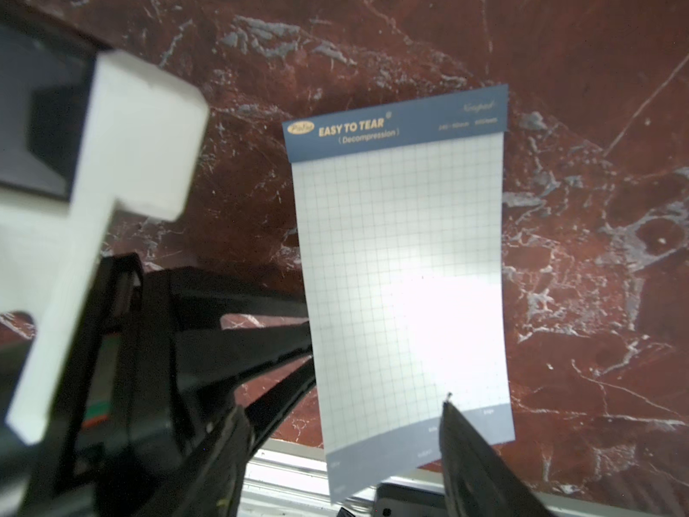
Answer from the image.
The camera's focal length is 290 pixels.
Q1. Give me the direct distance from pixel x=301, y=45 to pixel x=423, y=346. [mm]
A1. Roughly 145 mm

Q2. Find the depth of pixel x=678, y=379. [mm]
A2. Roughly 170 mm

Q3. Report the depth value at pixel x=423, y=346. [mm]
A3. Roughly 153 mm

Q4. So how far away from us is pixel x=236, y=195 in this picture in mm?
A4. Roughly 157 mm

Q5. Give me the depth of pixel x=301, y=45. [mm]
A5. Roughly 125 mm

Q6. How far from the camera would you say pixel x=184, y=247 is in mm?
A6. Roughly 175 mm

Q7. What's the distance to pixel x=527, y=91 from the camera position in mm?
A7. Roughly 122 mm

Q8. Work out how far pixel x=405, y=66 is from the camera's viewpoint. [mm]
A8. Roughly 124 mm

